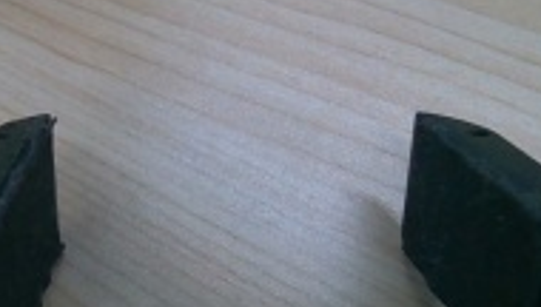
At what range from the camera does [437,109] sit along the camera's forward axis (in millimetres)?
126

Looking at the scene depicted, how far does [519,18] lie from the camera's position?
0.457 ft

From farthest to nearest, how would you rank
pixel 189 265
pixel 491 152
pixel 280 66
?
pixel 280 66, pixel 189 265, pixel 491 152

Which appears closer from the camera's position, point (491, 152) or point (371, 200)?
point (491, 152)

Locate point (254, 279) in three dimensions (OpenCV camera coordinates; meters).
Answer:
(-0.003, 0.021, 0.106)

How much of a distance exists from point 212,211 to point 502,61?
0.069 meters

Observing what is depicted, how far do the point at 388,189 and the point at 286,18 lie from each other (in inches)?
1.66

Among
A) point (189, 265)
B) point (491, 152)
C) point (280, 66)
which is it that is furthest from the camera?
point (280, 66)

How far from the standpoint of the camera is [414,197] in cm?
9.3

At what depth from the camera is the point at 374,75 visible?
0.420ft

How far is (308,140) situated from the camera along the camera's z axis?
0.391 ft

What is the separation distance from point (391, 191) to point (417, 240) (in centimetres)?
1.8

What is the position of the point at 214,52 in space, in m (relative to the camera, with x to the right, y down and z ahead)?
(-0.012, -0.021, 0.126)

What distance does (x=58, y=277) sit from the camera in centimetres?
10.1

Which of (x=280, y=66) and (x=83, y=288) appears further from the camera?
(x=280, y=66)

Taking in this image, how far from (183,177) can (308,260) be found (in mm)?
26

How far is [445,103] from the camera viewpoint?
0.127m

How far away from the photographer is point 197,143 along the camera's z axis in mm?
116

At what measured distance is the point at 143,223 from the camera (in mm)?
107

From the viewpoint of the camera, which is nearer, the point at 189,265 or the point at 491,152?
the point at 491,152

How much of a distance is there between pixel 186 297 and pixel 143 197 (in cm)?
1.9

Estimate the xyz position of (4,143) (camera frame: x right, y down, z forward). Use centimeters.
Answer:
(-3.5, -0.1, 7.7)

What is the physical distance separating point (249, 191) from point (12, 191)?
0.169 feet
